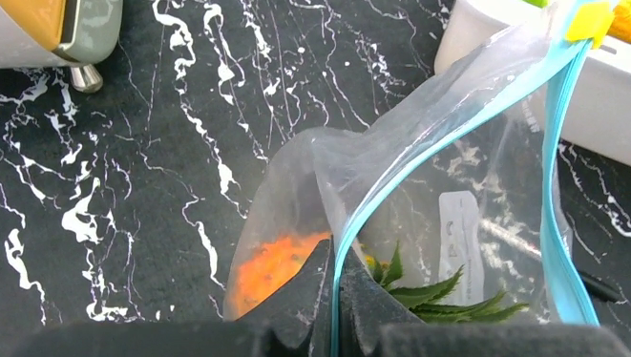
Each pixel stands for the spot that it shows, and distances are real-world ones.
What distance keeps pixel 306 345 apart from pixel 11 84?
0.446m

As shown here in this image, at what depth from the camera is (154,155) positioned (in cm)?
38.1

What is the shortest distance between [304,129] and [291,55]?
83 millimetres

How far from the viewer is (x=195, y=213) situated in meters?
0.363

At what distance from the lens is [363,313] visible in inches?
3.32

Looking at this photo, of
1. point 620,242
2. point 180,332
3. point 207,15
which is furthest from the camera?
point 207,15

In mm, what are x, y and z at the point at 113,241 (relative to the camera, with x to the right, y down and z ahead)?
(-168, 53, 352)

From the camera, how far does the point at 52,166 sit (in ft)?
1.225

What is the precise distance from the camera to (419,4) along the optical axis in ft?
1.498

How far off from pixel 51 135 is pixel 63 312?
0.158 metres

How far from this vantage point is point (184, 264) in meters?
0.347

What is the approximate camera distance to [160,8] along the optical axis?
439 millimetres

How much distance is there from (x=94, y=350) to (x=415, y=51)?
0.444 m

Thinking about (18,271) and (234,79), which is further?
(234,79)

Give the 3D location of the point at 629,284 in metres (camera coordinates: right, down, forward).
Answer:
(0.289, 0.097, 0.353)

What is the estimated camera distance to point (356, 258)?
0.129m

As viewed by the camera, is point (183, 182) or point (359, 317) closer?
point (359, 317)

